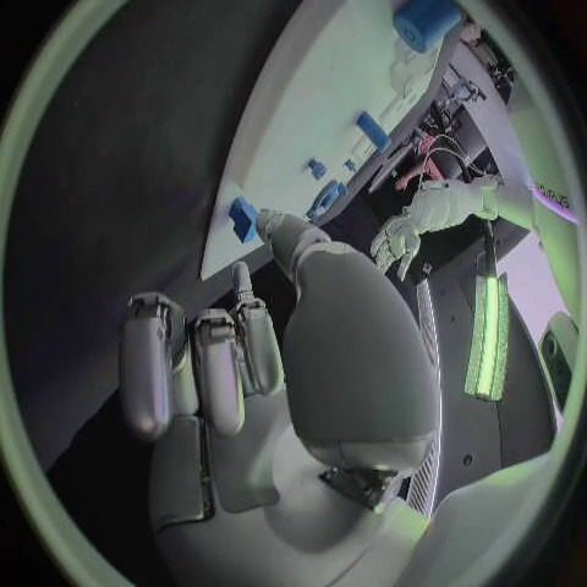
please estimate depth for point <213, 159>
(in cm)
roughly 8.3 centimetres
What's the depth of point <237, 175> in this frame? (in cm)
roughly 9.5 centimetres
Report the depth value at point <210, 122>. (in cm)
roughly 6.3 centimetres
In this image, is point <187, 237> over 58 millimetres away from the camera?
yes
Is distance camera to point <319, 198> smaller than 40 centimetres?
yes
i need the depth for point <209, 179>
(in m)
roughly 0.092 metres
